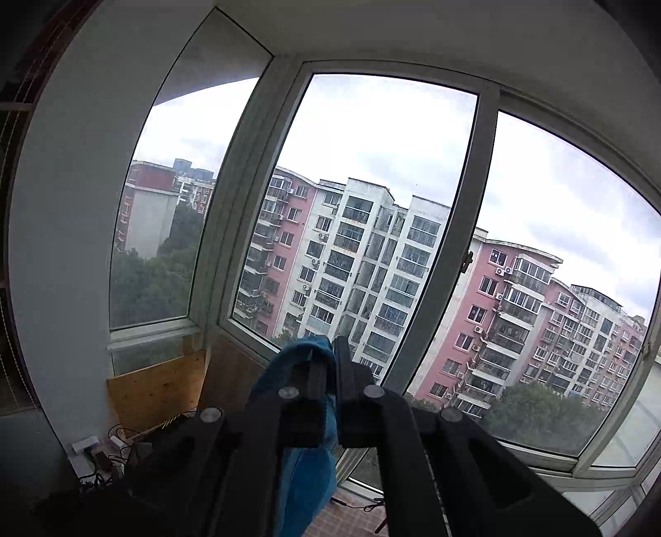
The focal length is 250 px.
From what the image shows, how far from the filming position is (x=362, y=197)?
719 mm

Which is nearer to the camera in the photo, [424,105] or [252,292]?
[424,105]

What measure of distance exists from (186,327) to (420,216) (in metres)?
0.880

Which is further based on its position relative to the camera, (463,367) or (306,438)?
(463,367)

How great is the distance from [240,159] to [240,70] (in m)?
0.394

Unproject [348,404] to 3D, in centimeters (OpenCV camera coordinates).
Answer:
(0.6, 4.3, 7.7)

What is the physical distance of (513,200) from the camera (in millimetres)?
565

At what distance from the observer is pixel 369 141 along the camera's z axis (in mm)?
700

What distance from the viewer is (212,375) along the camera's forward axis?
841 millimetres

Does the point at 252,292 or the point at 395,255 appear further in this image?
the point at 252,292

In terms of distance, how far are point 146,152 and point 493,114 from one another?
3.464 ft

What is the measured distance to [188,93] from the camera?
58.3 centimetres

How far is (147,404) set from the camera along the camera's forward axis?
646 mm

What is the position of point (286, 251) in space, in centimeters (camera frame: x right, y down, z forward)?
(-14.8, -7.9, 82.2)

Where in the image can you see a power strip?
(85, 443)

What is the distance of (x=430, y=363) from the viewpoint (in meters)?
0.676

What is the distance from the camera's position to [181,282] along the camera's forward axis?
0.830 metres

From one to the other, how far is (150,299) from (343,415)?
0.900 meters
